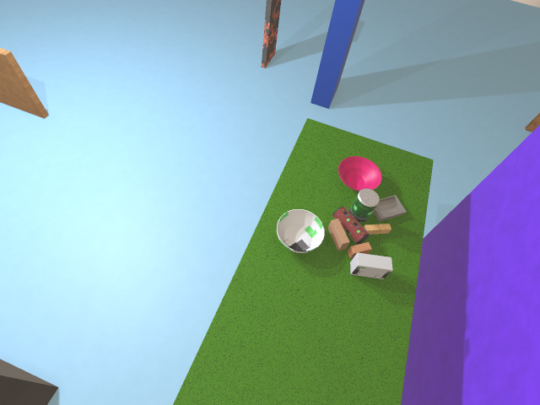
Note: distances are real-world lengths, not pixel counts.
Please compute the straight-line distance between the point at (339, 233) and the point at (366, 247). approximately 4 in
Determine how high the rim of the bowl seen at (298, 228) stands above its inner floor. approximately 2 in
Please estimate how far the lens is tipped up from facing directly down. approximately 34 degrees
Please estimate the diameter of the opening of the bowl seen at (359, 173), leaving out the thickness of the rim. approximately 6 in
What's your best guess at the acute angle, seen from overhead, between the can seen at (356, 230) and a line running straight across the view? approximately 55 degrees
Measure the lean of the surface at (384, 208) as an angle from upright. approximately 89 degrees
